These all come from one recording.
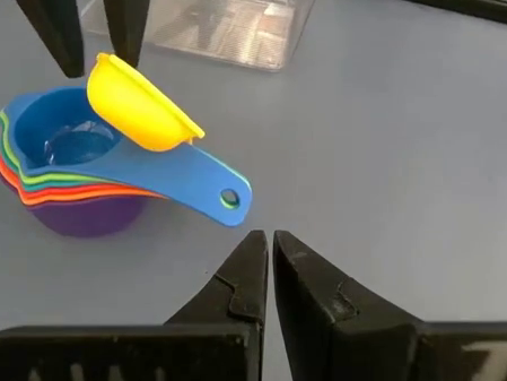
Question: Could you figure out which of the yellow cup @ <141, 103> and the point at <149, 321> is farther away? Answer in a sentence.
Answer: The point at <149, 321> is further away.

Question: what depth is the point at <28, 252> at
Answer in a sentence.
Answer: I'd estimate 21.2 centimetres.

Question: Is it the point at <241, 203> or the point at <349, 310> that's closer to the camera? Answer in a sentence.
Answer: That would be the point at <349, 310>.

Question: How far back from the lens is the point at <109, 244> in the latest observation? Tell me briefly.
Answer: 22.2 centimetres or so.

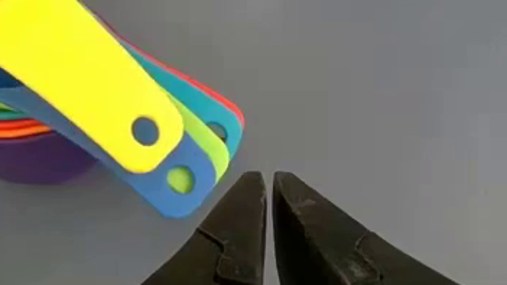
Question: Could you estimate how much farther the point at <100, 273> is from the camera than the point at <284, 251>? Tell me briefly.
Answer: 11.5 centimetres farther.

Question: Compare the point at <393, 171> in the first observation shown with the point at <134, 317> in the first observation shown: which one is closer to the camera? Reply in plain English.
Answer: The point at <134, 317> in the first observation shown, it seems.

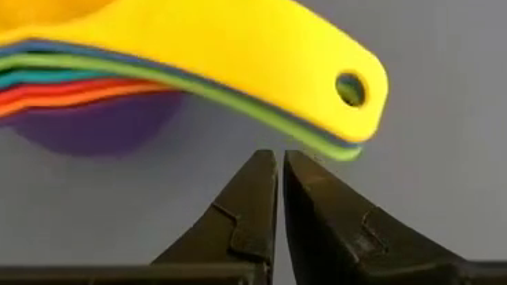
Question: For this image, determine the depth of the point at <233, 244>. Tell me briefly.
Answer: Close to 6.5 centimetres.

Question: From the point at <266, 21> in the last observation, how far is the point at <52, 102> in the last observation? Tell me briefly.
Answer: Around 6.3 centimetres.

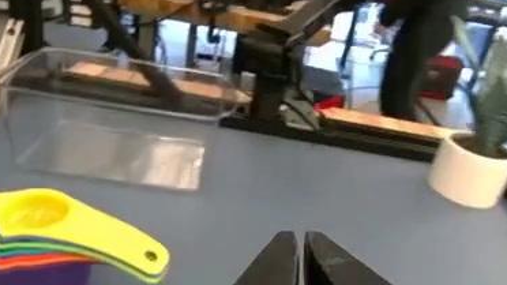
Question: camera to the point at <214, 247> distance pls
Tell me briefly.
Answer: 42.3 centimetres, roughly.

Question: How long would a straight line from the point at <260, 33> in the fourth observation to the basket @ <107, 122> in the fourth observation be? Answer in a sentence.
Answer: The distance is about 25.1 centimetres.

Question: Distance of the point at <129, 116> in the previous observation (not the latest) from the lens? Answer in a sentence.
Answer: The camera is 14.2 centimetres from the point at <129, 116> in the previous observation (not the latest).

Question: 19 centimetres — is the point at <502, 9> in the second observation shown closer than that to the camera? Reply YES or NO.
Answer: NO

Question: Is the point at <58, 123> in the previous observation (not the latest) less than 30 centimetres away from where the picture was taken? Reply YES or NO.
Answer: YES

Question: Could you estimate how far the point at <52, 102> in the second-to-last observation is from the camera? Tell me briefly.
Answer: 12.2 centimetres from the camera.

